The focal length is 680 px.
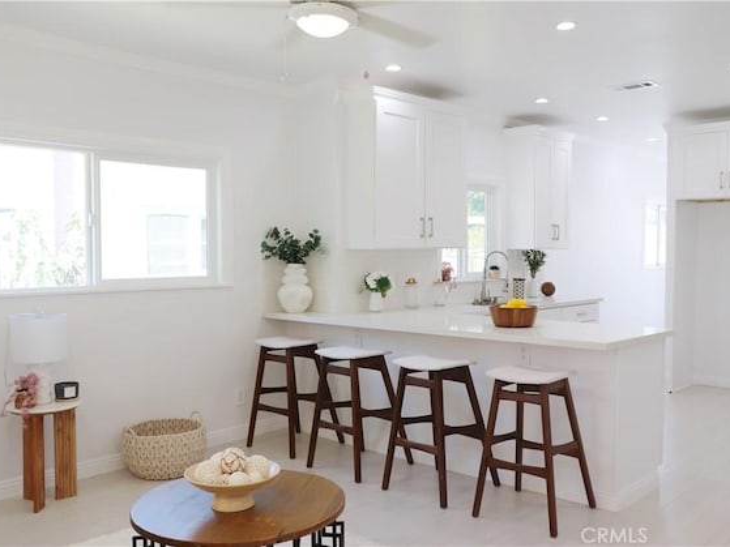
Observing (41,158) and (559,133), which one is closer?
(41,158)

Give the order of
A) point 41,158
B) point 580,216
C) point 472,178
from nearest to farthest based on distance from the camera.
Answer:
1. point 41,158
2. point 472,178
3. point 580,216

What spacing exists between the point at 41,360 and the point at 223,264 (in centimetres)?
146

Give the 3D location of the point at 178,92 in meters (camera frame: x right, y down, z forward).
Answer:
(-1.23, -1.20, 4.49)

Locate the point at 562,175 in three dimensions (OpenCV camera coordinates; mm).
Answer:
(1877, -932, 6401)

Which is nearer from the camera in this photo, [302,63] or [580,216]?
[302,63]

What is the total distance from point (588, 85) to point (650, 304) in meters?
4.46

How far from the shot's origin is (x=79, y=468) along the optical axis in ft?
13.4

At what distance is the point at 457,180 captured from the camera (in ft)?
17.3

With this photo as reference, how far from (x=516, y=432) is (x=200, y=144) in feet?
9.12

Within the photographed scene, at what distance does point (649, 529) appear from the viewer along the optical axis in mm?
3224

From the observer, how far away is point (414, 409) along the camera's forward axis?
4334 millimetres

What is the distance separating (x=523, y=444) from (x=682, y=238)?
3.89 metres

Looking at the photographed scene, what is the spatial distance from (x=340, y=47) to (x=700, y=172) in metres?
3.78

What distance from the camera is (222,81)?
4707mm

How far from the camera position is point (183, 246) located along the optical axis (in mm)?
4681

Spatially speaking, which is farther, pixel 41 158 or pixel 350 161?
pixel 350 161

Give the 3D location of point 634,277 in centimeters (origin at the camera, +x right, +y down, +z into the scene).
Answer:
(331, 5, 826)

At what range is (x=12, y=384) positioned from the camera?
149 inches

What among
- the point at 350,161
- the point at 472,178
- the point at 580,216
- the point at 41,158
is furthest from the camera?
the point at 580,216

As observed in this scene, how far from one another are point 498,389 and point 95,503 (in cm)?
224

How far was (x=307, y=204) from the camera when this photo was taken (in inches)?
200

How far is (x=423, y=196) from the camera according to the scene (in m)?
5.05
